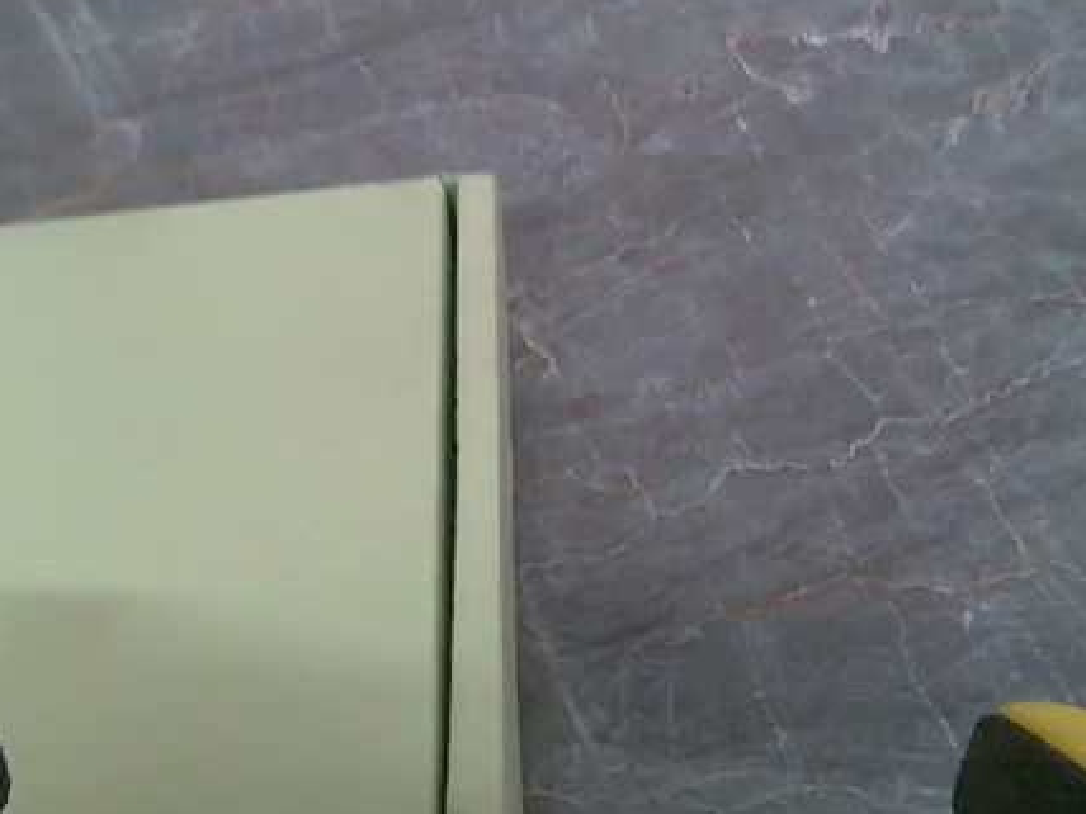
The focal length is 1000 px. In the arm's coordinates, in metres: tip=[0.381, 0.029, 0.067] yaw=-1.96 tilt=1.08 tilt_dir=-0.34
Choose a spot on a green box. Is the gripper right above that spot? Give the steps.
Green box: at (79, 581)
Where the gripper would land: (499, 791)
Error right in the image ≈ -0.053 m
Error up in the image ≈ 0.027 m
Image right, in the arm's axes = (cos(yaw), sin(yaw)) = (cos(-1.96), sin(-1.96)) = (-0.379, -0.925)
Image up, in the arm's axes = (-sin(yaw), cos(yaw)) = (0.925, -0.379)
Move = error right * image right + error up * image up = -0.053 * (-0.379, -0.925) + 0.027 * (0.925, -0.379) = (0.045, 0.039) m
Target = tip + move = (0.381, 0.029) + (0.045, 0.039) = (0.426, 0.068) m
Length of the move = sqrt(0.045^2 + 0.039^2) = 0.060 m
Lined up (within 0.02 m)? 0.060 >= 0.02, so no
